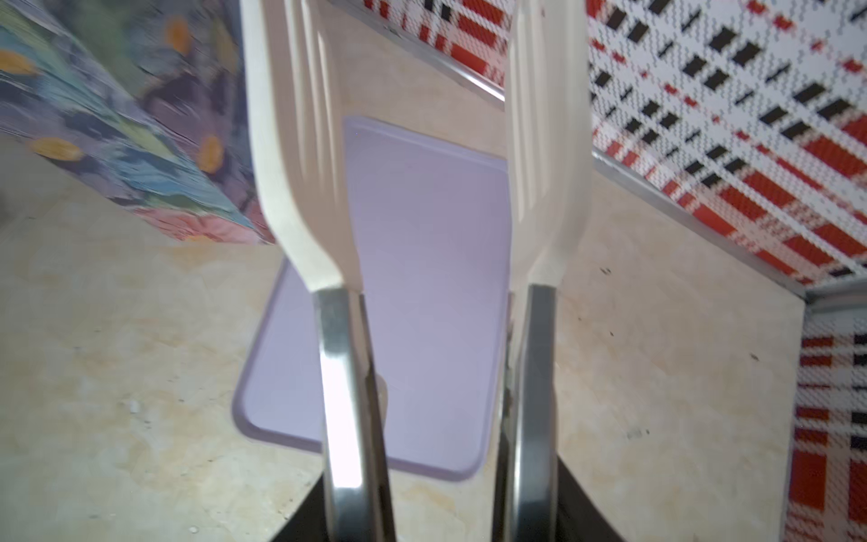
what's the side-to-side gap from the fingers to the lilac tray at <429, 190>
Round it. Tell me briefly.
For the lilac tray: 1cm left.

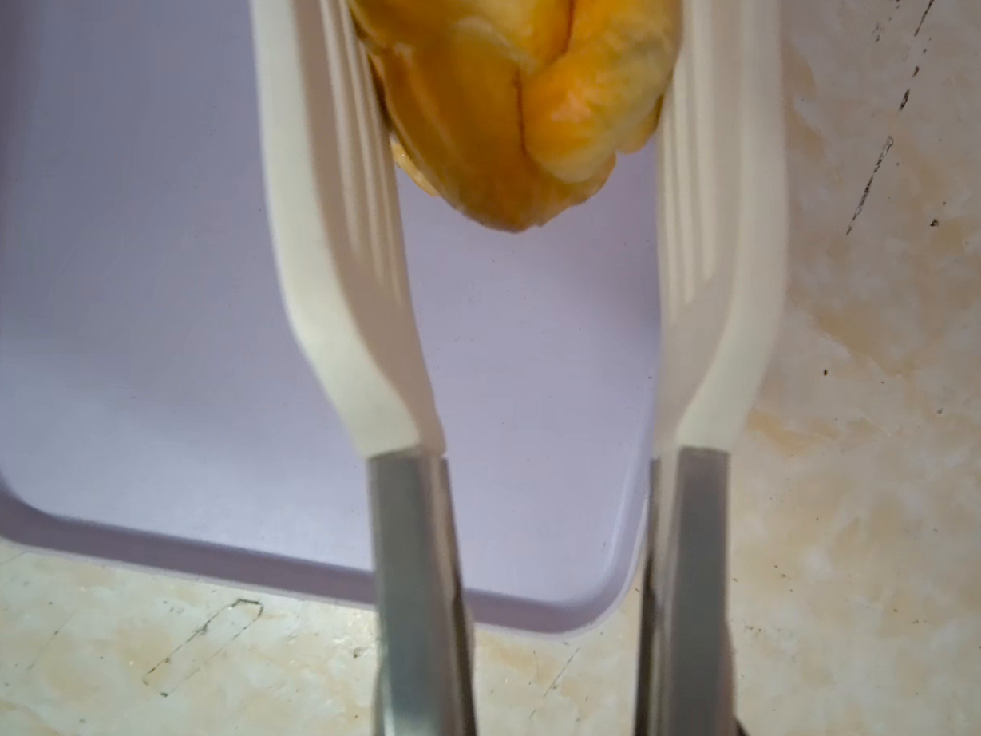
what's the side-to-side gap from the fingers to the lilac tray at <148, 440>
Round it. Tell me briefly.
For the lilac tray: 16cm left.

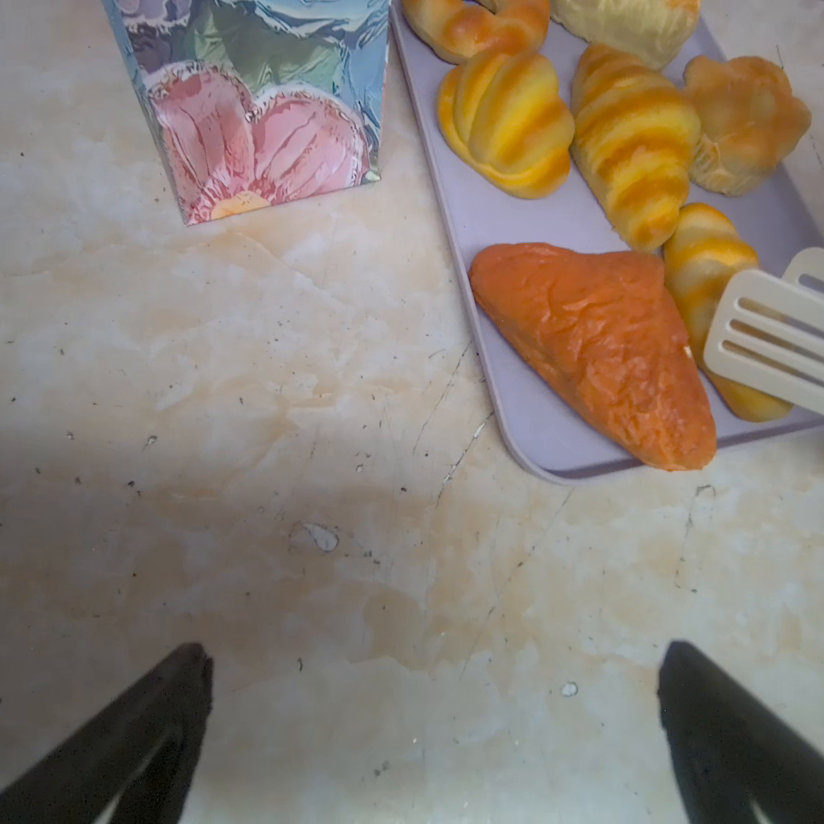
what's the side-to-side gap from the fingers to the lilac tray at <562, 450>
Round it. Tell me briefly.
For the lilac tray: 7cm right.

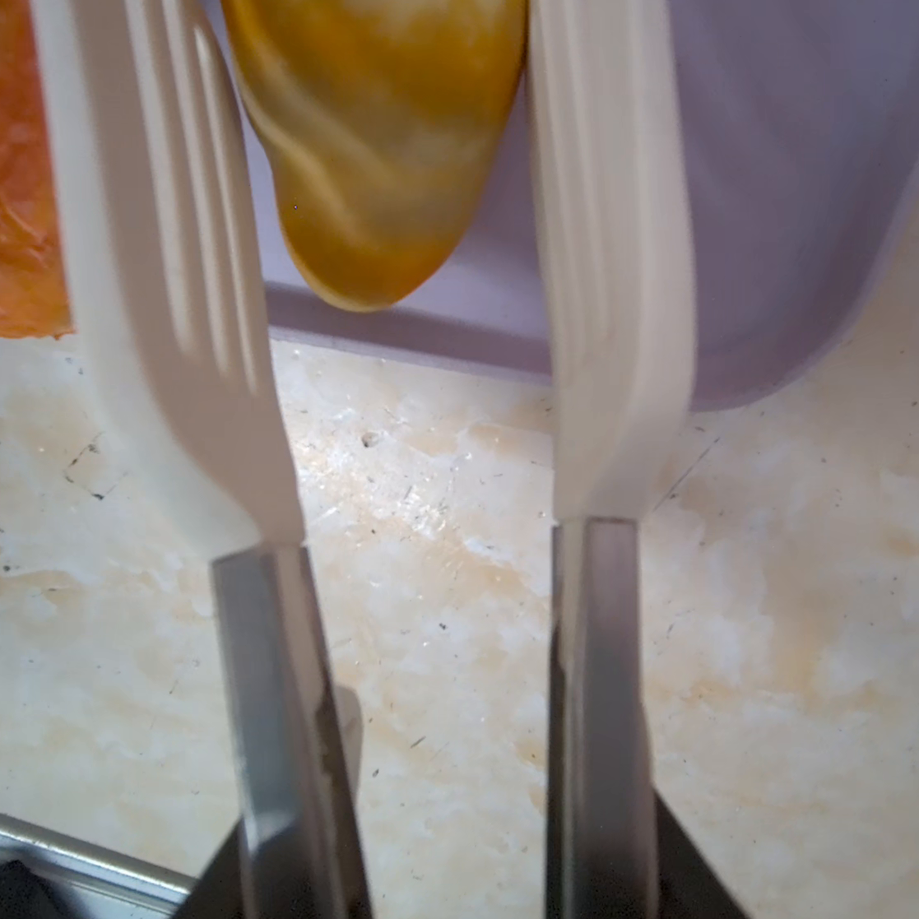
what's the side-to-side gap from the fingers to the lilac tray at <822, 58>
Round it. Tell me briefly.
For the lilac tray at <822, 58>: 8cm right.

